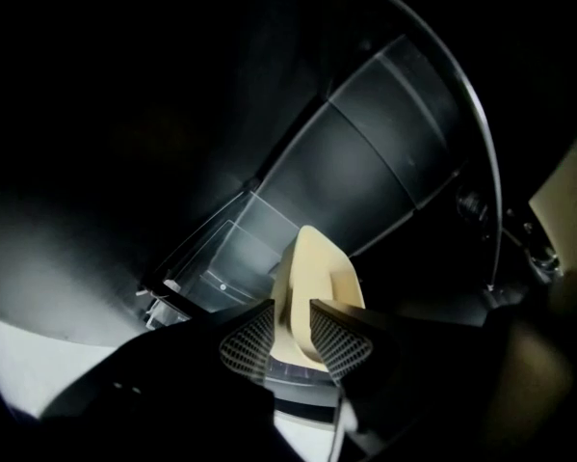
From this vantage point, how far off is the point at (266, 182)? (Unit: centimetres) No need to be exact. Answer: ~28 centimetres.
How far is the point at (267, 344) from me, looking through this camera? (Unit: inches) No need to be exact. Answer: ~3 inches.
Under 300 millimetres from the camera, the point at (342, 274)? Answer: Yes.
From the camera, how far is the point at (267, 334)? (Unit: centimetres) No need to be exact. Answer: ~8 centimetres.
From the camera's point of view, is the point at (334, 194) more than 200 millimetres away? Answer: Yes.
